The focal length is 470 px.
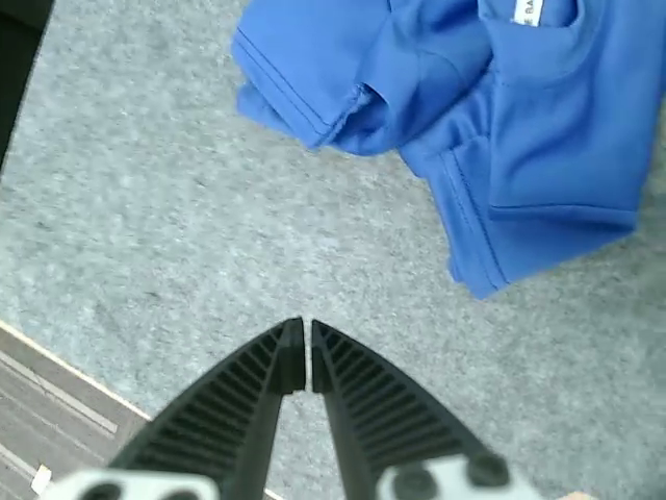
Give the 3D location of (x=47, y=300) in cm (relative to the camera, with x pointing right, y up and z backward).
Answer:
(-20.6, -3.6, -34.3)

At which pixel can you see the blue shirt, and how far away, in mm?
(468, 125), 239 mm

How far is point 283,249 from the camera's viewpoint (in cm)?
28.8

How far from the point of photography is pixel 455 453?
0.08 metres

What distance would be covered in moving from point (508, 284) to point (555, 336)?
35 mm

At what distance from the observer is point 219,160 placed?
0.985ft

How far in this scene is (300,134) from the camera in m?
0.27

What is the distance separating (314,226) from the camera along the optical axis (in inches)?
11.10

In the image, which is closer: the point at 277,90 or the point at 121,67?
the point at 277,90

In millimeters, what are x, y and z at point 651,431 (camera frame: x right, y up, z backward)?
(158, -89, -230)

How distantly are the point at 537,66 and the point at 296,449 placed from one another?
0.799ft

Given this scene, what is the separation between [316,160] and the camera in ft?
0.92

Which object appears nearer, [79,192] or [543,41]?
[543,41]

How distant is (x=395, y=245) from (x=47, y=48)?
290 millimetres

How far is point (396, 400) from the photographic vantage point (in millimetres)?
97

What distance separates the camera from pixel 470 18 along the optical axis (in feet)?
0.72

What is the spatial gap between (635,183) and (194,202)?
0.797 ft

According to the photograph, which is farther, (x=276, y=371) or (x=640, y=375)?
(x=640, y=375)
